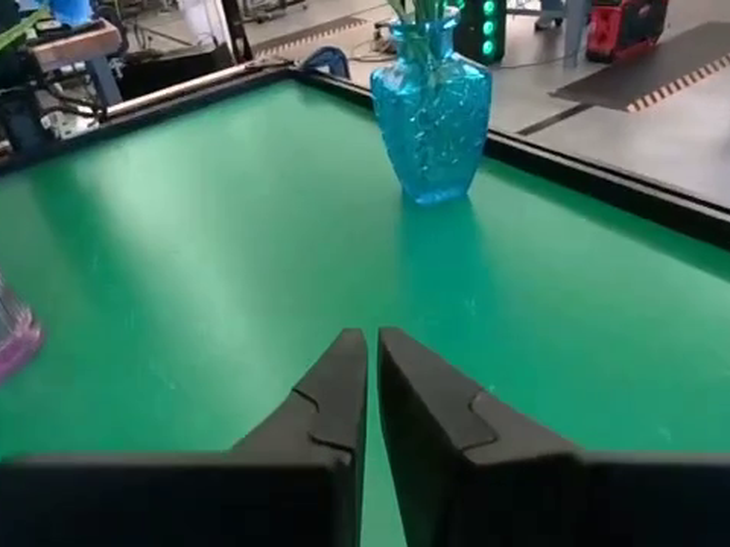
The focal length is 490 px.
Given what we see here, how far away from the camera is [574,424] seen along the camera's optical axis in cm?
22.9

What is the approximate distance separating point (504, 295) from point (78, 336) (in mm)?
276

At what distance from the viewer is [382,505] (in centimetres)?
20.7

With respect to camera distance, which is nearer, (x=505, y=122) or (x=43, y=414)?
(x=43, y=414)

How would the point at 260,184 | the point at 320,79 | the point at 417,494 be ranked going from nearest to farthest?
the point at 417,494, the point at 260,184, the point at 320,79

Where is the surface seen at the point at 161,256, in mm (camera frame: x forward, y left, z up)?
(382, 164, 14)

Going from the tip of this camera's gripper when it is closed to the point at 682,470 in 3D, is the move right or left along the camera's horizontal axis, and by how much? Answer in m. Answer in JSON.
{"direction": "right", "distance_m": 0.022}

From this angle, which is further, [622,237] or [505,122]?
[505,122]

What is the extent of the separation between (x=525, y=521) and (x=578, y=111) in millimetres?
2919

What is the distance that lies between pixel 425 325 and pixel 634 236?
0.15 m

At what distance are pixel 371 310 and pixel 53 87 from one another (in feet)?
2.03

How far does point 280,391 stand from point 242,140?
38.9 centimetres

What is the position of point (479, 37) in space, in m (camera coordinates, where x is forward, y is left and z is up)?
(3.300, -0.744, 1.554)

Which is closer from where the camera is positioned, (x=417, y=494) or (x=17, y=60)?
(x=417, y=494)

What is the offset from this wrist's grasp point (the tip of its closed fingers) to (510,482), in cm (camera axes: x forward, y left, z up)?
(-5.8, -1.5, -0.3)

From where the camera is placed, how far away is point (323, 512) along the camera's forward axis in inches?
1.35

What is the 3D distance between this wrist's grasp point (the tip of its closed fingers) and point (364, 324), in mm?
185

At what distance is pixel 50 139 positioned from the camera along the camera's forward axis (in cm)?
61.8

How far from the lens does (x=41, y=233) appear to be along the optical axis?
17.41 inches

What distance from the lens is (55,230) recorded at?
1.458 ft

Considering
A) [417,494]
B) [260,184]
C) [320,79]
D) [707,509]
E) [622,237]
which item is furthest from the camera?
[320,79]

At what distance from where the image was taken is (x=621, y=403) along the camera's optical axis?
23.6 centimetres

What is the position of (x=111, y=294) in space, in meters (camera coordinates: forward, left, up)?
(0.348, 0.188, -0.015)

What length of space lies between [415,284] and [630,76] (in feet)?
10.29

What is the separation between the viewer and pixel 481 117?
1.168 ft

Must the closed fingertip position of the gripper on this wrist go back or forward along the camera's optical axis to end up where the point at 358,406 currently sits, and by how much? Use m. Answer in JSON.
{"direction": "back", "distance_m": 0.040}

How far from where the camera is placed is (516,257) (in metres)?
0.33
